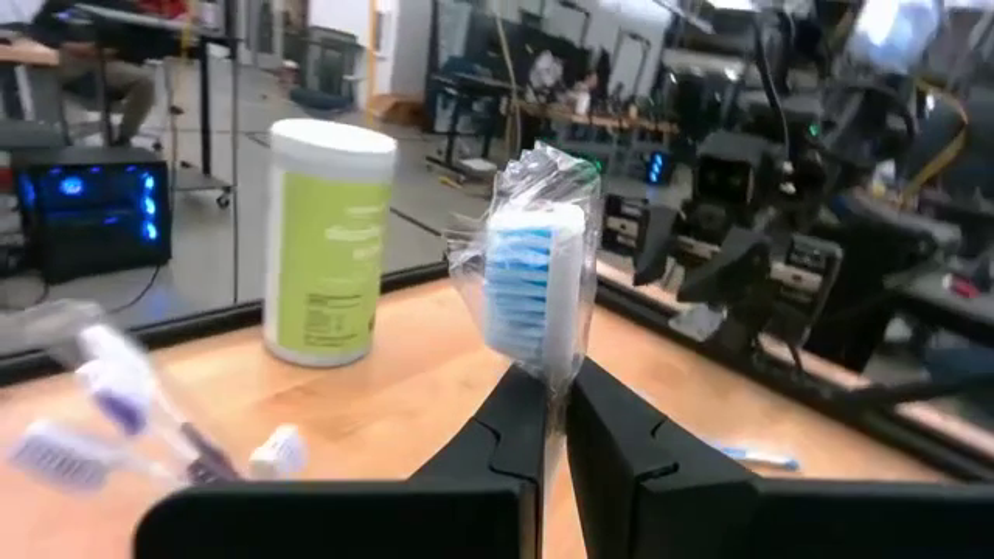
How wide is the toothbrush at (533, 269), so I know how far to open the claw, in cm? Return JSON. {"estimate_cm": 1.8}
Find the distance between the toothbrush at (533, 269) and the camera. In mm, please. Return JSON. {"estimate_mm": 94}
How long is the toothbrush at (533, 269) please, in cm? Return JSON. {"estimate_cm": 3.1}
